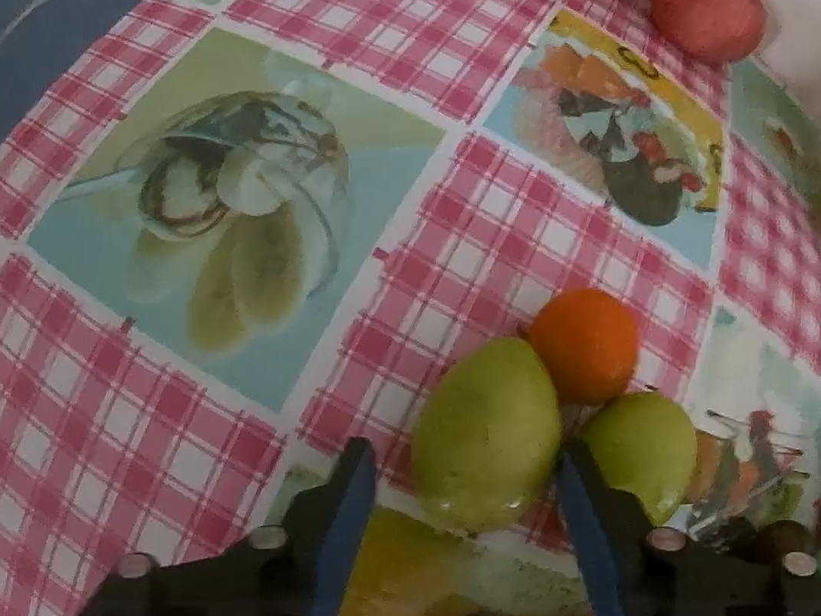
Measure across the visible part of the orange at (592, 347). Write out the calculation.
True span: about 3.6 cm
Edge pixels: (562, 292), (619, 395)
Span in the image = sqrt((619 - 562)^2 + (395 - 292)^2) = 118 px
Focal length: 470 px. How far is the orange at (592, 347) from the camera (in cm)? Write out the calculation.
Distance from the camera = focal length * true span / span in the image = 470 * 3.6 / 118 = 14.3 cm
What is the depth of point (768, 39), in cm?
27.0
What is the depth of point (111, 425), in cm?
11.0
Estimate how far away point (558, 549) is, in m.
0.142
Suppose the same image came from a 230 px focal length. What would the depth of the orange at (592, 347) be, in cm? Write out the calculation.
Distance from the camera = focal length * true span / span in the image = 230 * 3.6 / 118 = 7.0 cm
